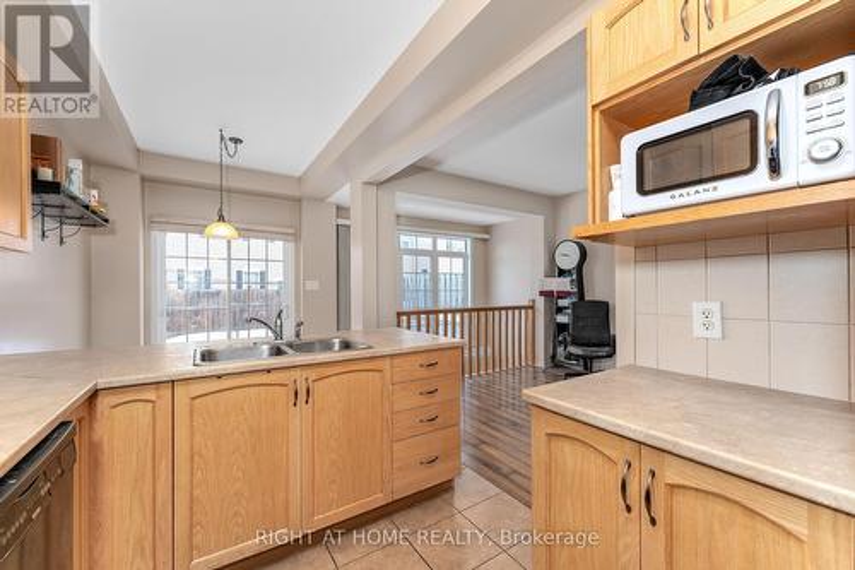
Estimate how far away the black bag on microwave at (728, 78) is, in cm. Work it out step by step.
Edge pixels: (689, 100), (767, 70)
Real size ~ 21.2 cm
Size in the image = sqrt((767 - 689)**2 + (100 - 70)**2) = 84 px
Focal length ~ 360 px
Depth = focal length * real size / size in the image = 360 * 21.2 / 84 = 90.9 cm
